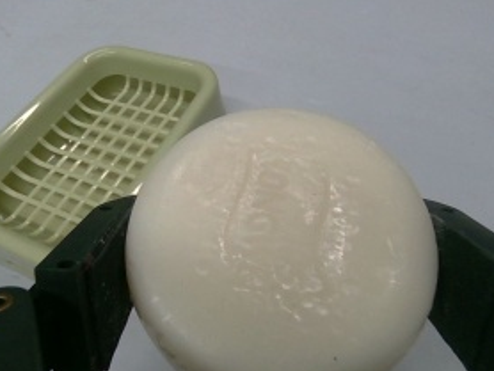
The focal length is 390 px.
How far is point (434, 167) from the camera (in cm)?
18.2
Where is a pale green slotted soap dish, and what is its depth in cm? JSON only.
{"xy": [71, 157], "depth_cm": 18.8}
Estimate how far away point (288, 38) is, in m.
0.250
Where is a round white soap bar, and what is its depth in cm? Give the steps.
Pixel: (283, 265)
Opposite edges: (168, 360), (389, 159)
Size in the image = √((389 − 168)² + (360 − 159)²) = 299 px
True size ≈ 6.0 cm
Distance = focal length × true size ÷ size in the image = 390 × 6.0 ÷ 299 = 7.8 cm
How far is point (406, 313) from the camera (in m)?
0.069
